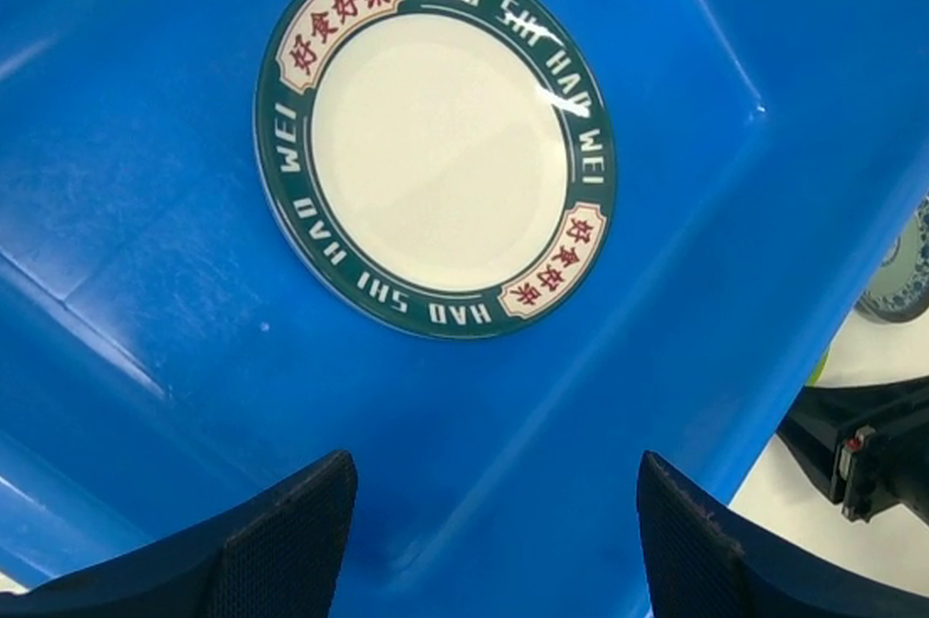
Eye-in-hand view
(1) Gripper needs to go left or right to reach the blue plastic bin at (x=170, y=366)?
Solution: left
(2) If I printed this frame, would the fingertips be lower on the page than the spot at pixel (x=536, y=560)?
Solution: no
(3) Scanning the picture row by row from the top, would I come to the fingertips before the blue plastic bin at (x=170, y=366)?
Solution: no
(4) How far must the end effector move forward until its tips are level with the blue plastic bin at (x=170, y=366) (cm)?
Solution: 12.1
